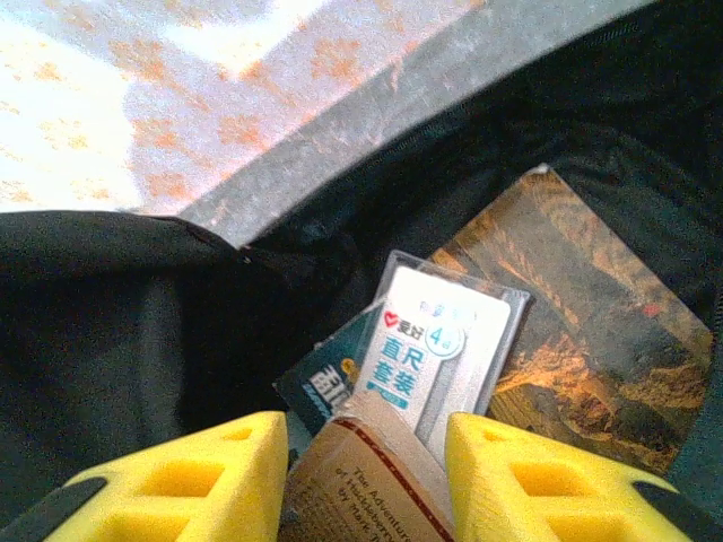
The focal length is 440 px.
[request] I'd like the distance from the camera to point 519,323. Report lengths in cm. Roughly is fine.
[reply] 23 centimetres
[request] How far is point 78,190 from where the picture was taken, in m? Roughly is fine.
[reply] 0.56 metres
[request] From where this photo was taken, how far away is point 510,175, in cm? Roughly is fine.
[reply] 26 centimetres
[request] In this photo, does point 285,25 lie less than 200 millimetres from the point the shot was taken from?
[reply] no
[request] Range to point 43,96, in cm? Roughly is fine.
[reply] 44 centimetres
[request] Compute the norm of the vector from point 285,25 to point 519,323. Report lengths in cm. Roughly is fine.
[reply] 35 centimetres
